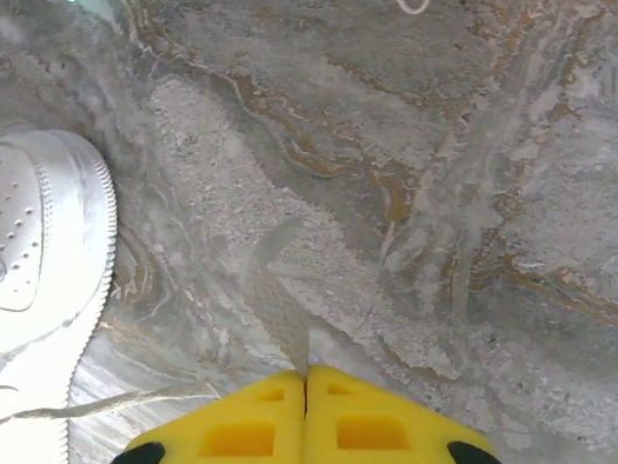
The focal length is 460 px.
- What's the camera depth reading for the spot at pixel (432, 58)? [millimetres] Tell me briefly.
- The depth of the spot at pixel (432, 58) is 216 millimetres.
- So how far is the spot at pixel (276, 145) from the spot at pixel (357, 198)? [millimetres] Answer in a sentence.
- A string stretched from the spot at pixel (276, 145) to the spot at pixel (357, 198) would measure 53 millimetres.
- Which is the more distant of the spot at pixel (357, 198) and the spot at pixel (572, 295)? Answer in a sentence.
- In this photo, of the spot at pixel (357, 198) and the spot at pixel (572, 295), the more distant one is the spot at pixel (357, 198).
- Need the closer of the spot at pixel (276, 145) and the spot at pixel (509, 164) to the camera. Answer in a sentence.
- Checking the spot at pixel (276, 145) against the spot at pixel (509, 164), the one with less depth is the spot at pixel (509, 164).
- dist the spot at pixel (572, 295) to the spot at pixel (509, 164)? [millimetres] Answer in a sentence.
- A string stretched from the spot at pixel (572, 295) to the spot at pixel (509, 164) would measure 63 millimetres.
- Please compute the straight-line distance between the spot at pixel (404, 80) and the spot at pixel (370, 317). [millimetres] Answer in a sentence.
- The Euclidean distance from the spot at pixel (404, 80) to the spot at pixel (370, 317) measures 117 millimetres.
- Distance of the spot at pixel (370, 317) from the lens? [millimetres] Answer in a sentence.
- From the viewpoint of this photo, the spot at pixel (370, 317) is 230 millimetres away.
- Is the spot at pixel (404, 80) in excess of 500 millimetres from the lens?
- no
